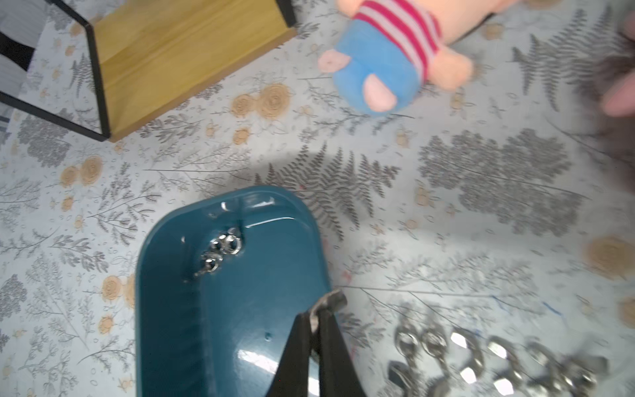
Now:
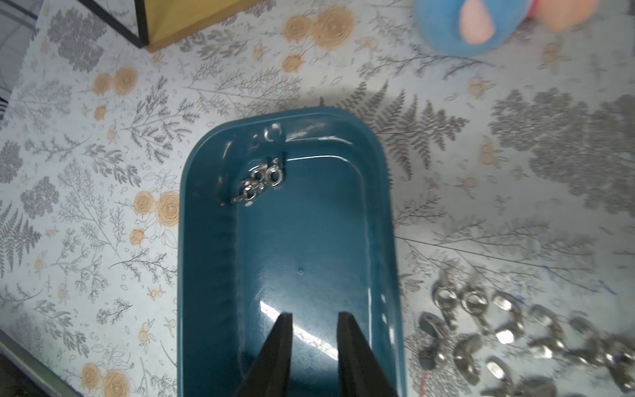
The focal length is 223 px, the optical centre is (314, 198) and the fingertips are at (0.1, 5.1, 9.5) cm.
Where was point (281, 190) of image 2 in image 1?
[242, 256]
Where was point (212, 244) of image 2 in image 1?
[176, 325]
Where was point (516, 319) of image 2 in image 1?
[473, 355]
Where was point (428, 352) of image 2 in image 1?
out of view
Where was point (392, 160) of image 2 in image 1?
[339, 213]
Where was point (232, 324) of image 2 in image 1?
out of view
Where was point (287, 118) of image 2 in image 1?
[233, 198]
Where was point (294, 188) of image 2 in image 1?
[253, 253]
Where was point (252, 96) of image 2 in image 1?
[208, 170]
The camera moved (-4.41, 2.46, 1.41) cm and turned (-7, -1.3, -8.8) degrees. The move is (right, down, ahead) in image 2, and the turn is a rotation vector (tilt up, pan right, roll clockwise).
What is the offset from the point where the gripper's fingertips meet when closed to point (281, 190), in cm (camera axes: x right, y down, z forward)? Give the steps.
In image 1: (242, 256)
Lens distortion: small
With the camera's turn undone = (242, 256) rotated by (7, 1.3, 8.8) degrees = (243, 217)
Disparity in x = 243 - 281 = -38 px
Pixels from centre = 243 - 314 = -71 px
Depth = (focal length * move right - pixels from centre * move ahead) / disparity = (223 * (-4.41) - (-71) * 1.41) / (-38) = (-983.43 - (-100.11)) / (-38) = -883.32 / (-38) = 23.2 cm
Right of the camera = (x - centre x) * depth / focal length = (281 - 314) * 23.2 / 223 = -3.4 cm
Down from the camera = (y - centre y) * depth / focal length = (190 - 198) * 23.2 / 223 = -0.8 cm
Offset = (right, down, depth) - fingertips = (-3.4, -0.8, 23.2) - (0.1, 5.1, 9.5) = (-3.5, -5.9, 13.7) cm
Between the fingers? no
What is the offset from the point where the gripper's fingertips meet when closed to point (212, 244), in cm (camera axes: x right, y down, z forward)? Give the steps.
In image 1: (176, 325)
Lens distortion: small
With the camera's turn undone = (176, 325) rotated by (7, 1.3, 8.8) degrees = (175, 270)
Disparity in x = 175 - 212 = -37 px
Pixels from centre = 175 - 314 = -139 px
Depth = (focal length * move right - pixels from centre * move ahead) / disparity = (223 * (-4.41) - (-139) * 1.41) / (-37) = (-983.43 - (-195.99)) / (-37) = -787.44 / (-37) = 21.3 cm
Right of the camera ≈ -9.7 cm
Down from the camera ≈ 4.1 cm
Offset = (right, down, depth) - fingertips = (-9.7, 4.1, 21.3) - (0.1, 5.1, 9.5) = (-9.8, -1.0, 11.8) cm
Between the fingers? no
